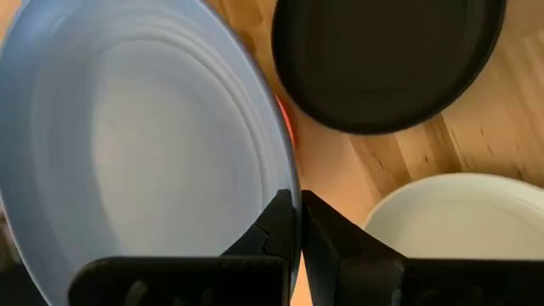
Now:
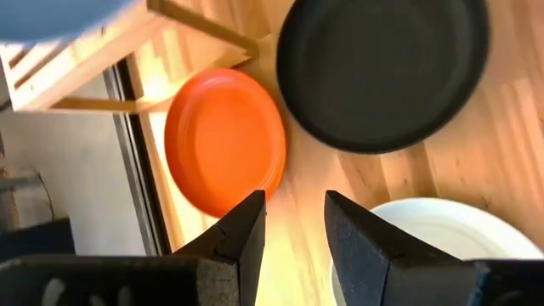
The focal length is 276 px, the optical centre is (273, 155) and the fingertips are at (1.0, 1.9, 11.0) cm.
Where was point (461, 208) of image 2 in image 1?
[491, 181]
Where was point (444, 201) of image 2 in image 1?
[471, 176]
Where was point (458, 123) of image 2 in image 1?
[477, 87]
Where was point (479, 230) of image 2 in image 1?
[515, 202]
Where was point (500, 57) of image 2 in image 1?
[517, 8]
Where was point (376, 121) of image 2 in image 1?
[387, 99]
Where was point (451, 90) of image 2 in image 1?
[465, 54]
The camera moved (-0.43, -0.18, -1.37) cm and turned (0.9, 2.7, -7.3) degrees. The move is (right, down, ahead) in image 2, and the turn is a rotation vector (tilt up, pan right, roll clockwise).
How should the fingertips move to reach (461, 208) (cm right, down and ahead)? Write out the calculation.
Match in image 1: (491, 181)
Lens distortion: small
Without the rotation = (491, 181) rotated by (-0.9, -2.7, 7.3) degrees = (466, 210)
Parallax in x = 466 - 461 = 5 px, too small to triangulate
Depth by eye ≈ 24.7 cm
Right of the camera ≈ 17.0 cm
Down from the camera ≈ 4.8 cm
Offset = (right, down, depth) - fingertips = (17.0, 4.8, 24.7) - (1.0, 1.9, 11.0) = (16.0, 2.9, 13.7) cm
Would the fingertips close on that exact spot? no
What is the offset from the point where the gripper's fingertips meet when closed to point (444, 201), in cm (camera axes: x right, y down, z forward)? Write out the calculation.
Match in image 1: (471, 176)
Lens distortion: small
Without the rotation = (471, 176) rotated by (-0.9, -2.7, 7.3) degrees = (448, 203)
Parallax in x = 448 - 444 = 4 px, too small to triangulate
Depth by eye ≈ 25.1 cm
Right of the camera ≈ 15.7 cm
Down from the camera ≈ 4.3 cm
Offset = (right, down, depth) - fingertips = (15.7, 4.3, 25.1) - (1.0, 1.9, 11.0) = (14.7, 2.4, 14.1) cm
Would the fingertips close on that exact spot? no
